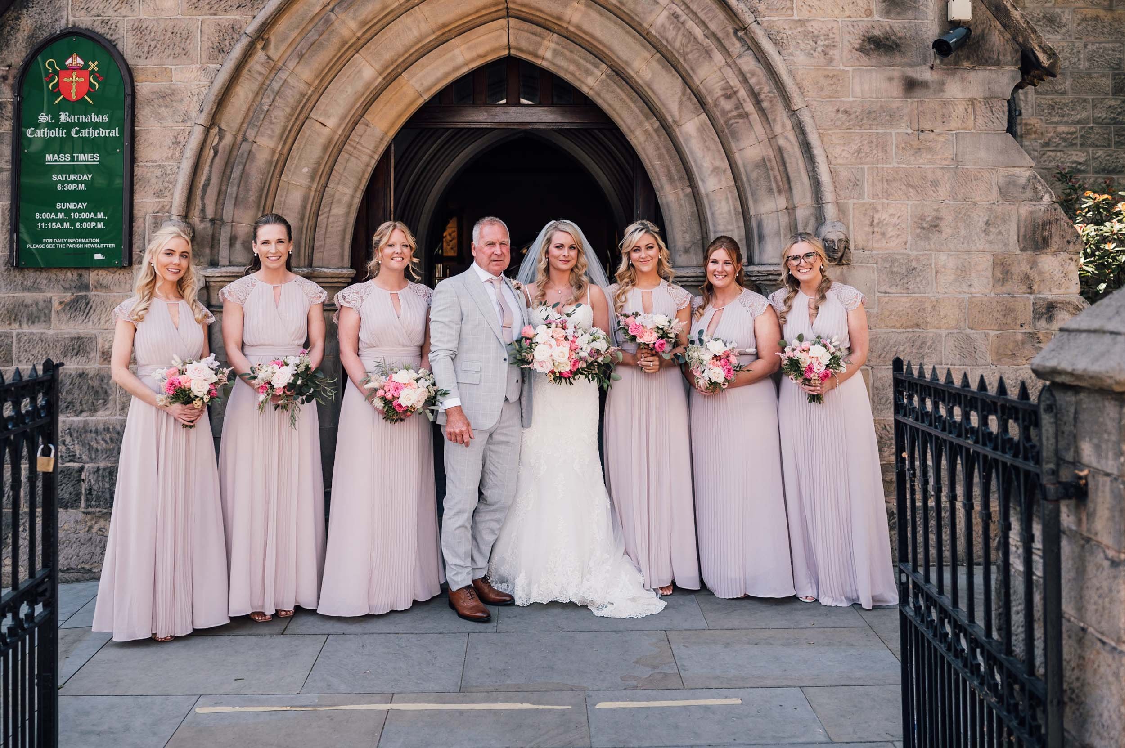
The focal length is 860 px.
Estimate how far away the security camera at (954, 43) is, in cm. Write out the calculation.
Edges: (934, 52), (971, 29)
Physical size ≈ 26.0 cm
Apparent size = √((971 - 934)² + (52 - 29)²) = 44 px
Distance = focal length × physical size / apparent size = 860 × 26.0 / 44 = 508.2 cm
